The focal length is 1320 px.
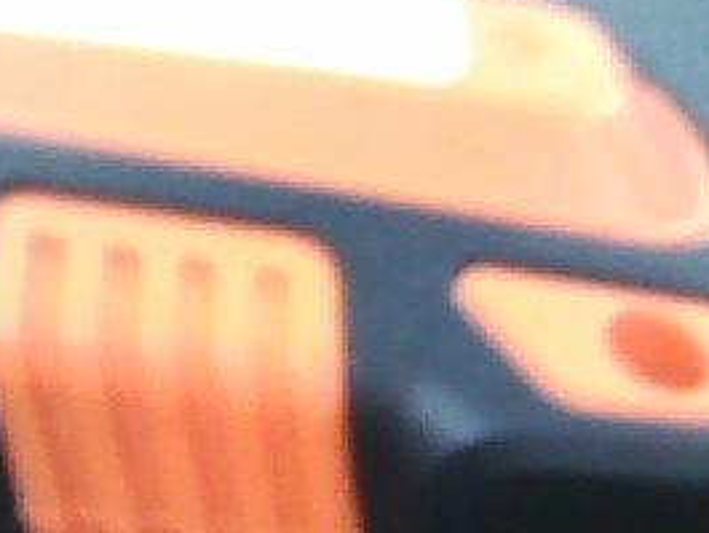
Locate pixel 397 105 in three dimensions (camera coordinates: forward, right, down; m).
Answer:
(0.087, 0.003, -0.010)

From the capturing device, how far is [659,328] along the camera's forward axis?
83 millimetres

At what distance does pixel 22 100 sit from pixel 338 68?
20 millimetres

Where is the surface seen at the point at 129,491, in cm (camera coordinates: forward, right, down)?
(8.0, -1.4, 1.4)

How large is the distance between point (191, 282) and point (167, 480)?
12 millimetres

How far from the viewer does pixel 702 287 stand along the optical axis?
0.279ft

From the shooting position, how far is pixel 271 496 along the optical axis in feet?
0.253

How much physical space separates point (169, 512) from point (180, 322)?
1.2 centimetres

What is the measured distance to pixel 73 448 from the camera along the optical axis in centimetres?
7.9

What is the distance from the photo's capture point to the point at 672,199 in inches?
3.57

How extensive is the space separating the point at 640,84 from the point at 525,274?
2.3 centimetres

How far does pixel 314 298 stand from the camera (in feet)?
0.257

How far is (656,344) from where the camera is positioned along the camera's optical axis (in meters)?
0.083

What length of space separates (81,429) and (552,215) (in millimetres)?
33

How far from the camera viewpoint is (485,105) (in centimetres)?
8.9

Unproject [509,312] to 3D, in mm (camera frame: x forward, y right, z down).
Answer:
(81, 9, 3)

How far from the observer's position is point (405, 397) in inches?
3.00

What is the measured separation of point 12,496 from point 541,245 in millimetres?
36
